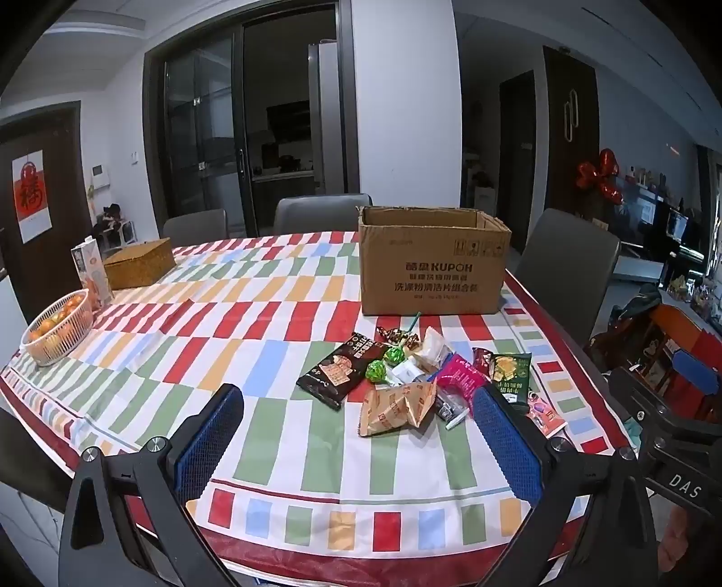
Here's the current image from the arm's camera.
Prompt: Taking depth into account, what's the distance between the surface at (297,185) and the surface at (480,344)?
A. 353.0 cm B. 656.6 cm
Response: A. 353.0 cm

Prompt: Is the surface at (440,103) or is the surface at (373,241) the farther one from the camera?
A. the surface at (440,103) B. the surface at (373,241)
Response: A. the surface at (440,103)

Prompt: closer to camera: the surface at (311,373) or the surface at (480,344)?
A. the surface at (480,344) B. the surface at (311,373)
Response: B. the surface at (311,373)

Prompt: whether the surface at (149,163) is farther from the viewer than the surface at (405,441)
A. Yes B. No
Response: A. Yes

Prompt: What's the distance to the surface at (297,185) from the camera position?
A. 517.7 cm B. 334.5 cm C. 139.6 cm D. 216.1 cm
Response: B. 334.5 cm

